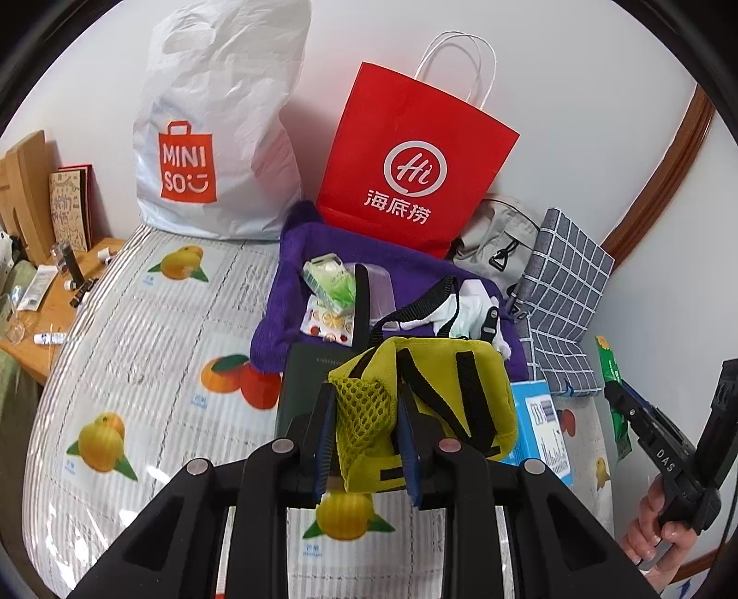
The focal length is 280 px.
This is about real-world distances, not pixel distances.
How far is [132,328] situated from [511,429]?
14.00 inches

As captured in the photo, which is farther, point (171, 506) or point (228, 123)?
point (228, 123)

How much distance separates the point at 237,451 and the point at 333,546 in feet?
0.405

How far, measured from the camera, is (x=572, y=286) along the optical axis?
425 mm

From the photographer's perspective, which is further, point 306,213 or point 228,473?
point 306,213

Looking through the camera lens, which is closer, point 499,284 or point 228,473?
point 228,473

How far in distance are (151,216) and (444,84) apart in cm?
49.0

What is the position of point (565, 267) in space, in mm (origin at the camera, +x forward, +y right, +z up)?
(394, 347, 92)

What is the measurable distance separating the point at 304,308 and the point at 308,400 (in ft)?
0.457

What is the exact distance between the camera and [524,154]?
0.405 m

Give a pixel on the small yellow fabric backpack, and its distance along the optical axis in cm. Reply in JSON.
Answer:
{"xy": [446, 368], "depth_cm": 14.1}

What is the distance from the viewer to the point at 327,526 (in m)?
0.204

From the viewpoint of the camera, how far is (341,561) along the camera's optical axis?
185 mm

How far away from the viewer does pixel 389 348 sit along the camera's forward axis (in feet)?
0.426

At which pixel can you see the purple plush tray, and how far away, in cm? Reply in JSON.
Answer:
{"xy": [295, 258], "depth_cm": 33.1}

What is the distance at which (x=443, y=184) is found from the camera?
35.1 cm

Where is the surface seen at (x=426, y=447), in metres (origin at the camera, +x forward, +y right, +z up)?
(0.075, 0.018, -0.037)

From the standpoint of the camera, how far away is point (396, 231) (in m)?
0.418

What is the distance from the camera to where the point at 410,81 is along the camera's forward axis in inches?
9.55
